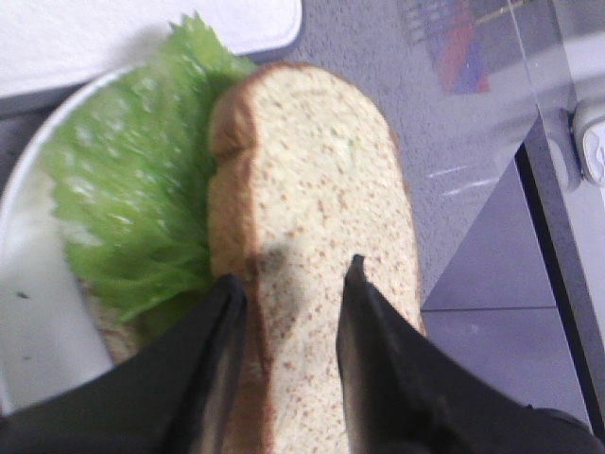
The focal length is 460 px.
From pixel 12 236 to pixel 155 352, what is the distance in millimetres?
77

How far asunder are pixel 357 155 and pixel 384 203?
26mm

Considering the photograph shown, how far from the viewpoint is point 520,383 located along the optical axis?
41.36 inches

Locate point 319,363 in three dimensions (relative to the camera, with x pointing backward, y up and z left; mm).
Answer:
(-151, -51, -5)

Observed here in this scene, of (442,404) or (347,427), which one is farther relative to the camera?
(347,427)

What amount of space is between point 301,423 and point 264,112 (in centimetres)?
9.5

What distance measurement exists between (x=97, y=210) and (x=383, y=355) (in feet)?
0.314

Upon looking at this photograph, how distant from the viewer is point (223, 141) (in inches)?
5.48

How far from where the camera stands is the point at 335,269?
6.42 inches

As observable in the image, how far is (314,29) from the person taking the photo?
0.297m

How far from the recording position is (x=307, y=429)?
0.143 meters

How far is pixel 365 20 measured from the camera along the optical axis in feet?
1.168

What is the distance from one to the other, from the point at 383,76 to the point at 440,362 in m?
0.315

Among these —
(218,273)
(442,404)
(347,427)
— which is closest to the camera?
(442,404)

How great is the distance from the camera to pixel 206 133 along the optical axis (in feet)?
0.519

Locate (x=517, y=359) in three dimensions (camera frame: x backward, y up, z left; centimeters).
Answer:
(-104.1, -34.2, -47.7)

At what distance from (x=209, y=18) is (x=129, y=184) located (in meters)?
0.107

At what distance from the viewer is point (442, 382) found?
74mm

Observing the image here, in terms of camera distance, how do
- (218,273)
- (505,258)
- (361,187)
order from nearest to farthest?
(218,273) → (361,187) → (505,258)

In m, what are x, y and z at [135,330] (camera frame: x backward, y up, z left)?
(-0.144, -0.038, 0.052)

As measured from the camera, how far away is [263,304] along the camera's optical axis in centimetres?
13.2

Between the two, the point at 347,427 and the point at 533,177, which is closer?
the point at 347,427

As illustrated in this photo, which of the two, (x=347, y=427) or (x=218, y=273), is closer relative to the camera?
(x=347, y=427)
